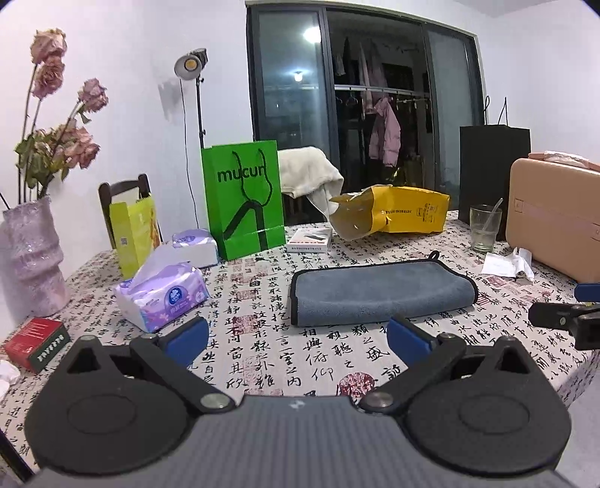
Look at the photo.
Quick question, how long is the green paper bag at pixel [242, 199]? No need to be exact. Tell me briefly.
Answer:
Maybe 27 cm.
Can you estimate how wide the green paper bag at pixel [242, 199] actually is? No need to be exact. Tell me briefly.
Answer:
Probably around 19 cm.
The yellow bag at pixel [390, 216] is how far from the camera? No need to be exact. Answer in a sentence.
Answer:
It's 61 cm away.
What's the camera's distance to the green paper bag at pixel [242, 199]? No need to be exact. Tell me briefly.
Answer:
Somewhere near 64 cm.
